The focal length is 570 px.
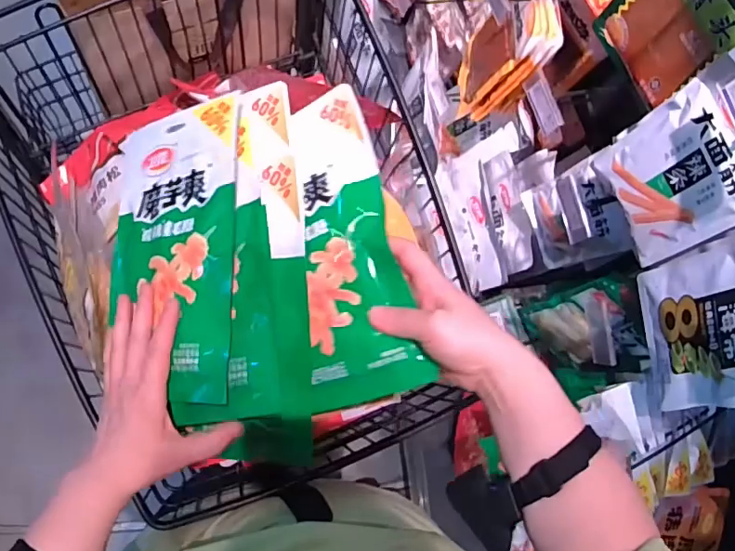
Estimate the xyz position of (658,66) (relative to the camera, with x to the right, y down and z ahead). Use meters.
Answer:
(0.406, -0.251, 0.658)

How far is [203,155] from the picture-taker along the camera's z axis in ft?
1.507

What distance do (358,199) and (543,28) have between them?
529 millimetres

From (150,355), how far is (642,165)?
531 millimetres

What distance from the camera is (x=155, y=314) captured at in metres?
0.428

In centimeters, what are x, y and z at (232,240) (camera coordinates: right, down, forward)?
(-10.4, -2.7, 43.3)

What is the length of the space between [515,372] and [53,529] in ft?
1.167

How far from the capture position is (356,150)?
0.468 meters

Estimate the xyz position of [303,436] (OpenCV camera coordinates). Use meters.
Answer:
(-0.047, 0.131, 0.453)

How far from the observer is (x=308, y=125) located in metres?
0.486

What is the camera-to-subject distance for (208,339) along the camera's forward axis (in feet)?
1.359

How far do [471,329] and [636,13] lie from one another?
524 mm

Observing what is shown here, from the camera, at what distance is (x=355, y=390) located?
450 mm

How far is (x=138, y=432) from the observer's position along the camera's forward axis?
1.291 ft

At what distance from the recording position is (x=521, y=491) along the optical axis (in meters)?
0.392

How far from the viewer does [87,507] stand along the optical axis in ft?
1.193
